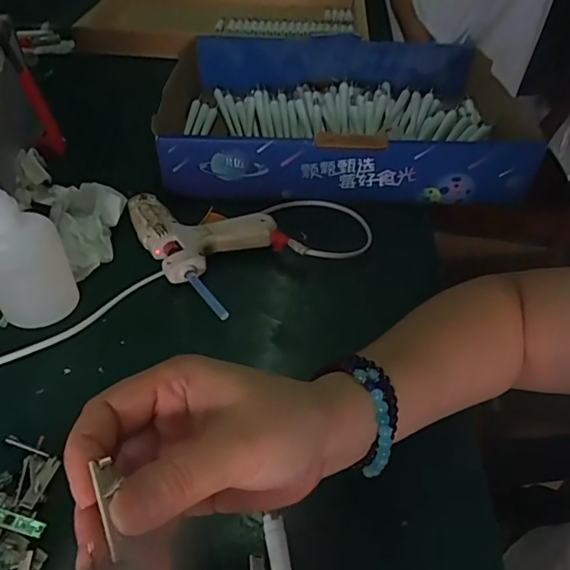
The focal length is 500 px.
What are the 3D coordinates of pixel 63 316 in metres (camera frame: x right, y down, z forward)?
(-0.177, 0.025, 0.404)

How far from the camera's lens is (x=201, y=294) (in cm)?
41.2

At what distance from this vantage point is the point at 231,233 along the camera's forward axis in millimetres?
451

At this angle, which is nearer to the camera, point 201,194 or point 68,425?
point 68,425

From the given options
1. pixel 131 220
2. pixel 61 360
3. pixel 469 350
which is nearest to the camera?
pixel 469 350

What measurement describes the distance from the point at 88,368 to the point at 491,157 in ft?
1.348

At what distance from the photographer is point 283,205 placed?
518mm

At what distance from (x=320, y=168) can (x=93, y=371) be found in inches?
11.20

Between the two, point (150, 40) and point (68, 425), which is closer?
point (68, 425)

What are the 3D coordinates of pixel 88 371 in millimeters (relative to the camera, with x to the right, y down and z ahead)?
(-145, 64, 373)

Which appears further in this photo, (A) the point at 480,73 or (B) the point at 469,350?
(A) the point at 480,73

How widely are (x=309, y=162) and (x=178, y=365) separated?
0.332 meters

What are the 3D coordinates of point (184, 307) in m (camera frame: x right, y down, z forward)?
(-0.082, 0.018, 0.410)

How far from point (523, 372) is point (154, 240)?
313 millimetres

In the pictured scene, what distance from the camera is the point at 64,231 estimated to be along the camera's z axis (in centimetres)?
46.8

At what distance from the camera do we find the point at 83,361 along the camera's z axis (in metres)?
0.379

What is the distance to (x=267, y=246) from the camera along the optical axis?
46.9cm

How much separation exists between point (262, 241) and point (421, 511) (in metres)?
0.324

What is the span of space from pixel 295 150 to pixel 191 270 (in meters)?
0.159

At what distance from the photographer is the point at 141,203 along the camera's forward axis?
481 mm

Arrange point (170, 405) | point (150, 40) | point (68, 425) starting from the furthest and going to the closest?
1. point (150, 40)
2. point (68, 425)
3. point (170, 405)

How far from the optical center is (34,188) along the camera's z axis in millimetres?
522

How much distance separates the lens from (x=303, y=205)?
0.530 m
